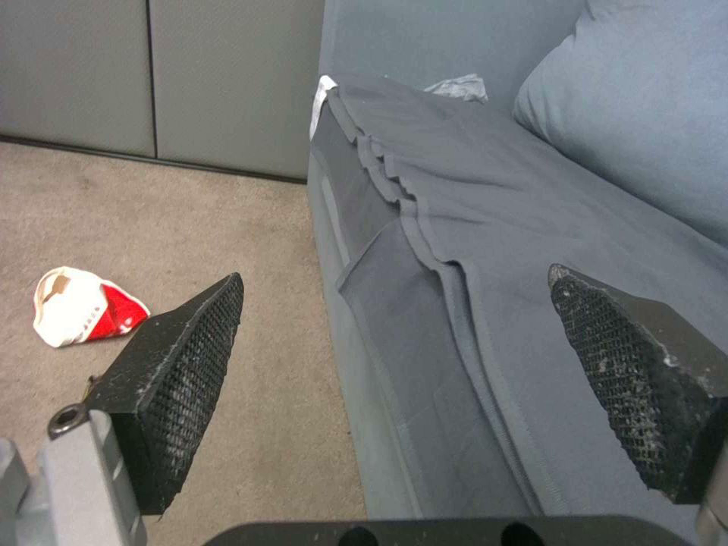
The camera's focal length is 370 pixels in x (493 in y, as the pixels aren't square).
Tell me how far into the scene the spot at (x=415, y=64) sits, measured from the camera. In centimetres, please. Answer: Looks like 84.2 cm.
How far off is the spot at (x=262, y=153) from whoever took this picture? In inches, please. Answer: Its depth is about 43.3 in.
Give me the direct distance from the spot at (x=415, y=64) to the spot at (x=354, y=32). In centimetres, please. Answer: Straight line: 14.9 cm.
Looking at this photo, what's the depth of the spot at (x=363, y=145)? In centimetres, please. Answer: Depth: 42.7 cm.
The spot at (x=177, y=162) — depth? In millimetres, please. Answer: Roughly 1065 mm.
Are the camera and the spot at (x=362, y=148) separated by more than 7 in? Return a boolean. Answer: true
